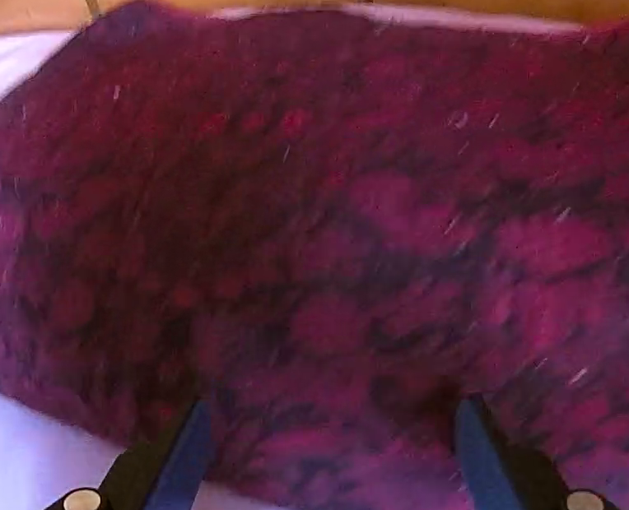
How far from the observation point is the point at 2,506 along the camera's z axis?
5.23 inches

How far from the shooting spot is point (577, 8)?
46.0 centimetres

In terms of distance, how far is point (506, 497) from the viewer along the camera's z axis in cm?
7.6

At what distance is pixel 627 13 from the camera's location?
0.44m

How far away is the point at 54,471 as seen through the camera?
0.455 ft

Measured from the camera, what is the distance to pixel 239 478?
12.4cm

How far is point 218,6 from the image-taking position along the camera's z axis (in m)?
0.56

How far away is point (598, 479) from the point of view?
0.10m

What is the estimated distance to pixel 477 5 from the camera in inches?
19.48
